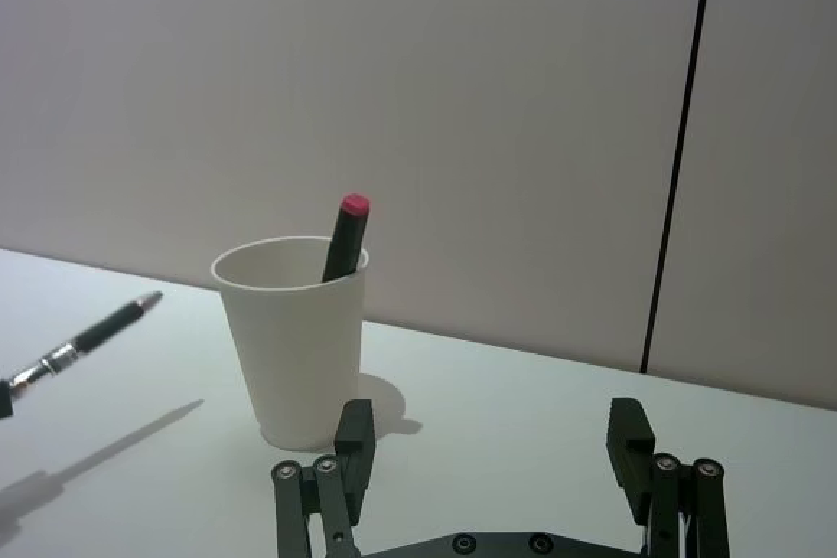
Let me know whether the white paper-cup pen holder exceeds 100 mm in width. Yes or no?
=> no
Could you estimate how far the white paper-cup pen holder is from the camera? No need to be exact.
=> approx. 298 mm
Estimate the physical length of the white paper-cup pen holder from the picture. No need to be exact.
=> approx. 130 mm
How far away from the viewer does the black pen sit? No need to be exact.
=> approx. 310 mm
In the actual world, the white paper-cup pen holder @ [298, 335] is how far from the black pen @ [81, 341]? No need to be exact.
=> approx. 124 mm
